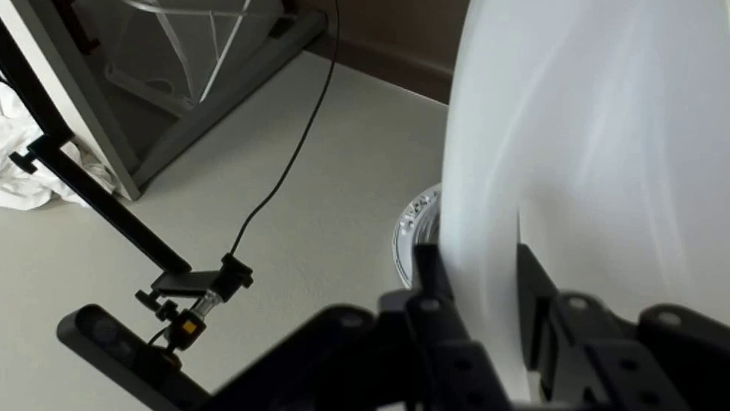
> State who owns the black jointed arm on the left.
Can't tell from the photo
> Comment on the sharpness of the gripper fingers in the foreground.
Somewhat blurry
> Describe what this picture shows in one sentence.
Black gripper fingers are around the edge of a large white, smooth object above a pale surface, with a black camera-like device on a jointed arm and a dark cable to the left.
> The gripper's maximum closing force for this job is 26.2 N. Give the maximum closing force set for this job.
The maximum closing force is 26.2 N.
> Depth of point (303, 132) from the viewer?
163 centimetres
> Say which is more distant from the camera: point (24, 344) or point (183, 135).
point (183, 135)
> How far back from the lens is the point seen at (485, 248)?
15 centimetres
